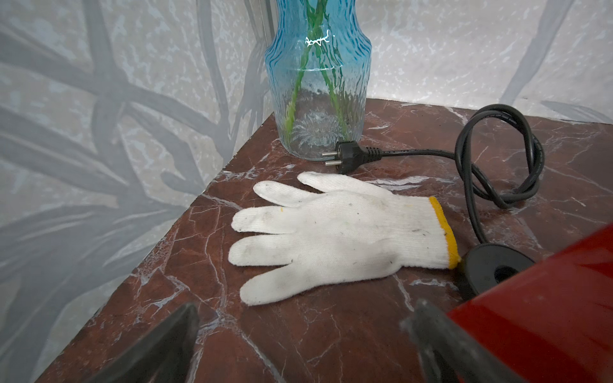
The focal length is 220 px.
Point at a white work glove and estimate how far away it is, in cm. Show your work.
Position in the image: (350, 233)
Edge pixels: (230, 248), (440, 208)
Size in the image = sqrt((440 - 230)^2 + (248 - 208)^2) = 214 px
Physical size: about 20.9 cm
Depth = focal length * physical size / size in the image = 220 * 20.9 / 214 = 21.5 cm
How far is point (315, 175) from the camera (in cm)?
25.6
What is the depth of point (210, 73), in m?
0.302
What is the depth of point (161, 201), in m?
0.272
